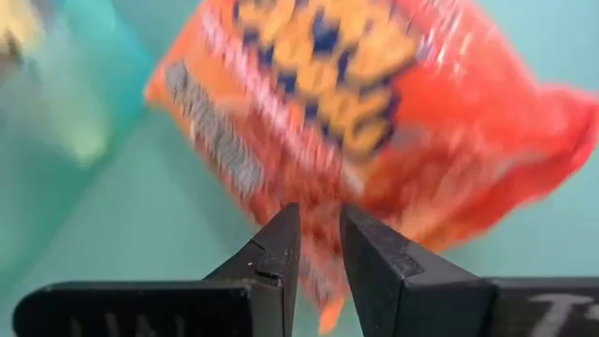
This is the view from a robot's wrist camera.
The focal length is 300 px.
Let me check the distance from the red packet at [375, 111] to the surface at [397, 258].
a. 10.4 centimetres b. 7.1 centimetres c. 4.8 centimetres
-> c. 4.8 centimetres
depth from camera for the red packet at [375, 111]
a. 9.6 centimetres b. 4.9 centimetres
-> a. 9.6 centimetres
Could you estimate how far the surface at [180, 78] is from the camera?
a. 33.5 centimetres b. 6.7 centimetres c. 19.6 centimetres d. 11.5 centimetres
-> d. 11.5 centimetres
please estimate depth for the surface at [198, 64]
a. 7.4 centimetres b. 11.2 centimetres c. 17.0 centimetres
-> b. 11.2 centimetres
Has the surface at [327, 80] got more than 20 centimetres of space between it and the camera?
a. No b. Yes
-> a. No
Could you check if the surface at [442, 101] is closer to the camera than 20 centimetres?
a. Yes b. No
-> a. Yes
